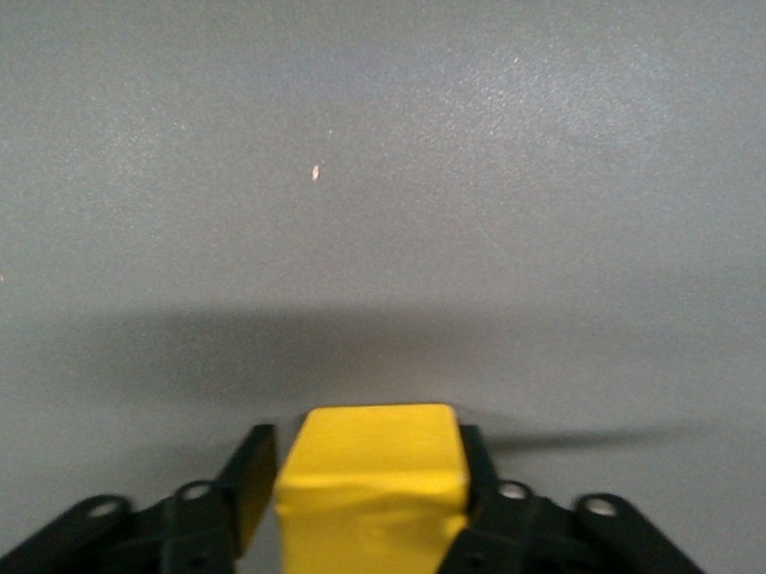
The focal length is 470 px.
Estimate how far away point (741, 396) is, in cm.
15.7
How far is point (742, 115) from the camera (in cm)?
14.6
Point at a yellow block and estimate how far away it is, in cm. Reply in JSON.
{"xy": [374, 478], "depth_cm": 11.5}
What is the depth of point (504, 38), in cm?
14.5
